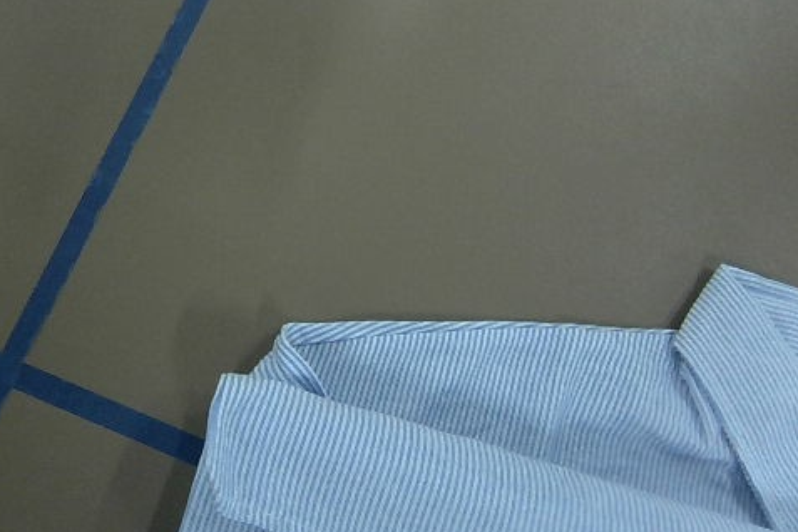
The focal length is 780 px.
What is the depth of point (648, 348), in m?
0.33
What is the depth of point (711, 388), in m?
0.32
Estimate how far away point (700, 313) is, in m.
0.33
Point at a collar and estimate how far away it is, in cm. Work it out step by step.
Location: (758, 343)
Edge pixels: (765, 278), (765, 514)
Apparent size = 514 − 278 = 236 px
True size ≈ 9.6 cm
Depth = focal length × true size / apparent size = 780 × 9.6 / 236 = 31.7 cm
